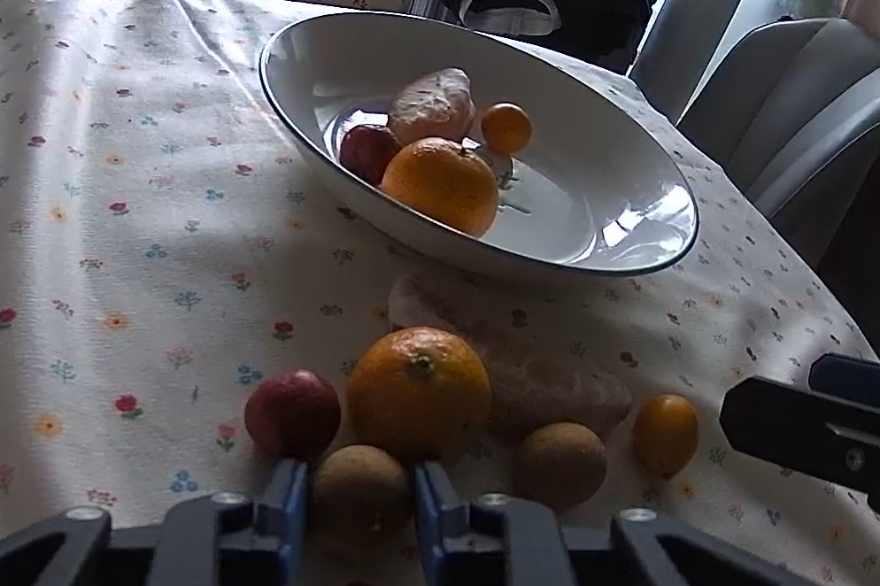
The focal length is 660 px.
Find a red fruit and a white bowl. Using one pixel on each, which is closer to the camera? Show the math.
Red fruit: at (293, 412), depth ~ 16.1 cm
White bowl: at (629, 220), depth ~ 28.7 cm
Compare the depths: 16.1 < 28.7
Answer: red fruit
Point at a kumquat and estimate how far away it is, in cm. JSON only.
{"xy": [667, 433], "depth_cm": 19.6}
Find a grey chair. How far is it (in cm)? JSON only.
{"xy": [806, 114], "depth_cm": 88.7}
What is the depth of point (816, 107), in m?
0.870
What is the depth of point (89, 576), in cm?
7.8
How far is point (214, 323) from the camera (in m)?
0.201
